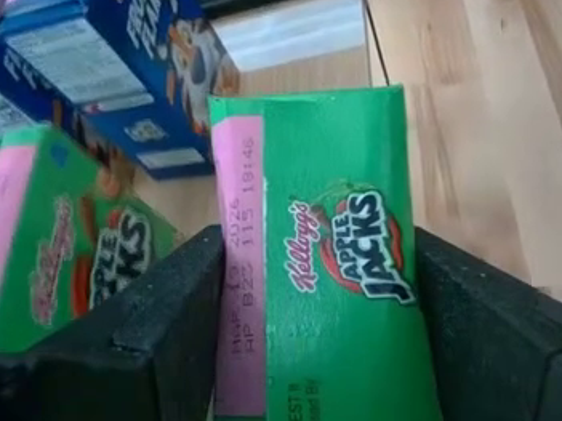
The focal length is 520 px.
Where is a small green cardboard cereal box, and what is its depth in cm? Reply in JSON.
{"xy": [325, 271], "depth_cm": 9.0}
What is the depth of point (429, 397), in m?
0.086
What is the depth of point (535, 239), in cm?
33.8
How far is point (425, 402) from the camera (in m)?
0.085
